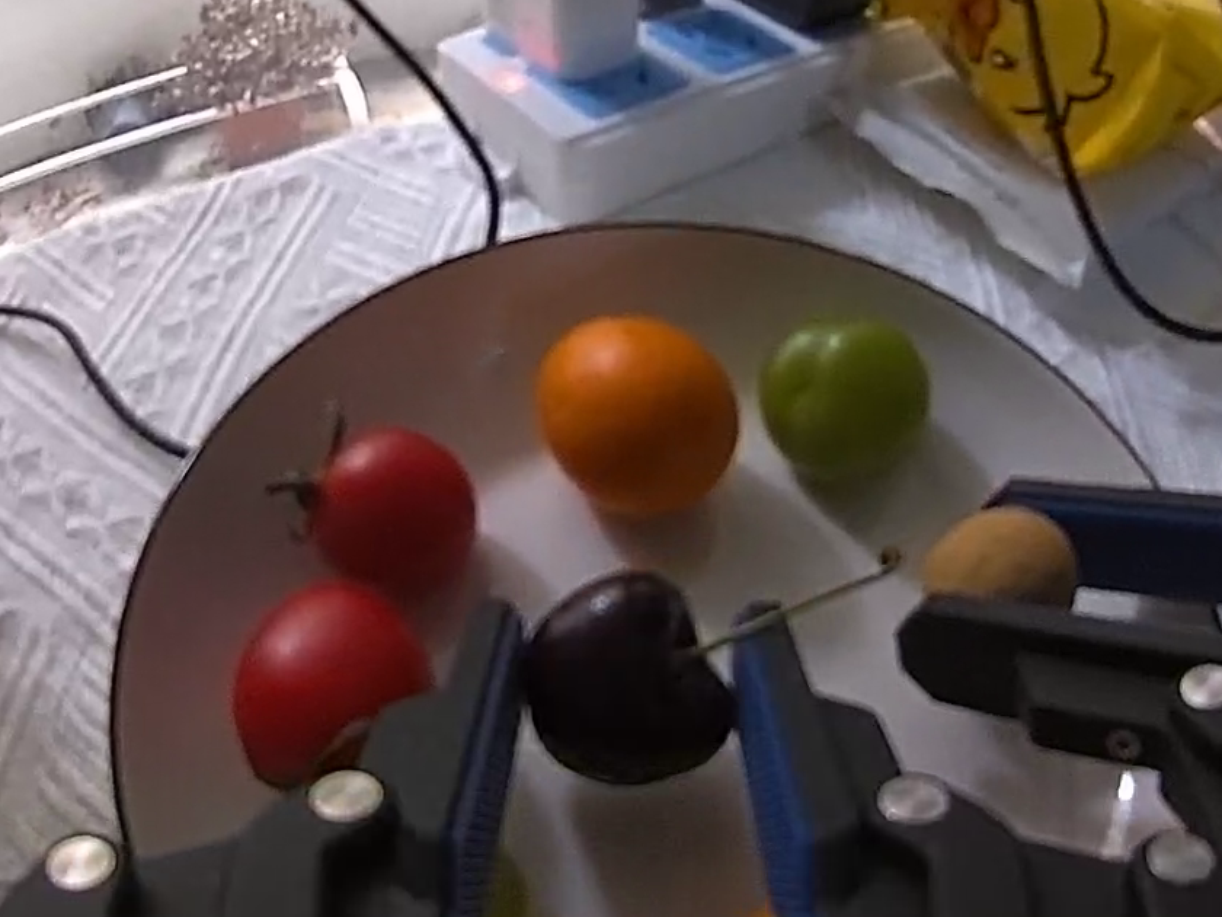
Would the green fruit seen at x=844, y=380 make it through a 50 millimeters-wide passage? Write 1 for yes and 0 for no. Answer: 1
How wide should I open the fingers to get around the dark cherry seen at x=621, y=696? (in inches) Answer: 1.0 inches or so.
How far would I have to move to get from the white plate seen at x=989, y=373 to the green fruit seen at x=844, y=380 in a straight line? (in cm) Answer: I'd say 3.5 centimeters.
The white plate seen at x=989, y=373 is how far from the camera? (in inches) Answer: I'd estimate 6.5 inches.
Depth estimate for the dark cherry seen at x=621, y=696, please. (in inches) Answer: Close to 4.3 inches.
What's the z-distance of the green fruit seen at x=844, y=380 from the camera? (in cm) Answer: Looks like 15.5 centimeters.
